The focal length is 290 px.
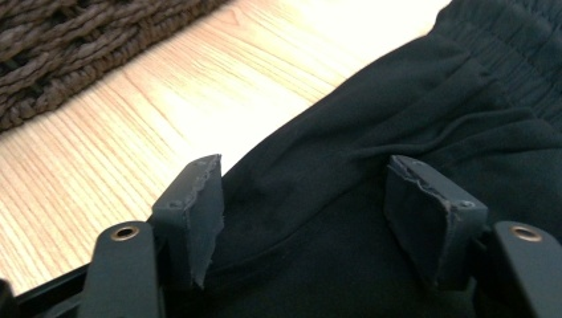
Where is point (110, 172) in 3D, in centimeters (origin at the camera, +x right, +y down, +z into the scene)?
(-6.9, 0.6, 11.6)

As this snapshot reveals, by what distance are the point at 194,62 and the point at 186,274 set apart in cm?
10.9

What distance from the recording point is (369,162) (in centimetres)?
9.9

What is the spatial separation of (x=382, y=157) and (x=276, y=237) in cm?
4.6

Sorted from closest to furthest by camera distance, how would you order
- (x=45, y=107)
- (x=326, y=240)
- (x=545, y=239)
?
(x=545, y=239) < (x=326, y=240) < (x=45, y=107)

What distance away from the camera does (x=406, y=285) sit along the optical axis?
0.081 m

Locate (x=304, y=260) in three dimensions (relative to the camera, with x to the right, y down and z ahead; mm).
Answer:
(7, 30, 85)

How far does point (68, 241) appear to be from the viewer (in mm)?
104

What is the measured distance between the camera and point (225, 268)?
0.081 metres

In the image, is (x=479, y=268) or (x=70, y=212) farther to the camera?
(x=70, y=212)

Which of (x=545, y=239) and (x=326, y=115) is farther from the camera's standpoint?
(x=326, y=115)

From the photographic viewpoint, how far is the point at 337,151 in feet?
0.331

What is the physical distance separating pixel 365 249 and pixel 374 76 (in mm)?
72

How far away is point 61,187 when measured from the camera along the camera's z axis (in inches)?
4.46

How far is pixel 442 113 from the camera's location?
110 millimetres

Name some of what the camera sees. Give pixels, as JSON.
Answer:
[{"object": "gathered waistband", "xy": [504, 45]}]

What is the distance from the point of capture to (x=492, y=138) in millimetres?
104

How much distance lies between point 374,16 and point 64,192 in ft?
0.565
